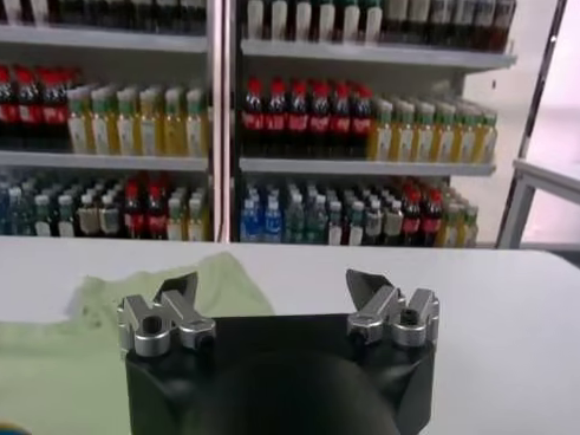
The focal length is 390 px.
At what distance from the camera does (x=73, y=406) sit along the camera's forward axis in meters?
0.25

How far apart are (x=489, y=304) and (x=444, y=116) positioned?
103.8cm

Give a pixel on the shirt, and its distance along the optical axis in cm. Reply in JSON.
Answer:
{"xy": [18, 368], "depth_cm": 28.1}

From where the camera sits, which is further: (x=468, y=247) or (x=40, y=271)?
(x=468, y=247)

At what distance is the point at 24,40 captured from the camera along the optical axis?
1.11 metres

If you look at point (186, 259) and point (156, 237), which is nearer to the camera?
point (186, 259)

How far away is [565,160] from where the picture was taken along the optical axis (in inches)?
81.47

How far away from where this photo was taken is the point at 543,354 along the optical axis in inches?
13.39

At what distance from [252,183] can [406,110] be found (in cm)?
61.6

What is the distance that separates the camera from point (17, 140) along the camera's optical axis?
1218 mm

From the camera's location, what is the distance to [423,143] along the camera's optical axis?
1323 mm

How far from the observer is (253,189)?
145.2cm

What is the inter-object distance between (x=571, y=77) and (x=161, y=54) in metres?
1.91

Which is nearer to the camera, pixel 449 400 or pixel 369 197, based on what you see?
pixel 449 400

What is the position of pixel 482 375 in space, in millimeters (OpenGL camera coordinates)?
(152, -125, -310)

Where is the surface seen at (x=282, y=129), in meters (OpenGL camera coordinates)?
(-0.024, 0.286, -1.282)

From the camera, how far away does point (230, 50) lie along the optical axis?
3.614 ft

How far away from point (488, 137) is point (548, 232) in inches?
46.84
